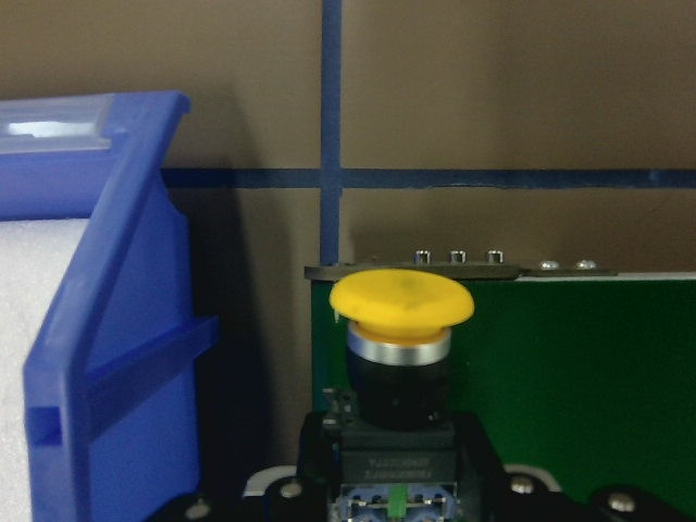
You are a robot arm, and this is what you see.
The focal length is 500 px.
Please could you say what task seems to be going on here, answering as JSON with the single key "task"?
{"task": "handling a yellow push button with a gripper"}

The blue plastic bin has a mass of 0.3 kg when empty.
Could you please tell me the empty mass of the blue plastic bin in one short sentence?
The blue plastic bin has an empty mass of 0.3 kg.

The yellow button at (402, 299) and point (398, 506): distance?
I get 57 millimeters.

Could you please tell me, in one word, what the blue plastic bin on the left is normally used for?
Storage

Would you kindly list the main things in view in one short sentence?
There is a blue plastic bin with white foam in it, a yellow push button with a black body, a green panel, and blue tape lines on a brown surface.

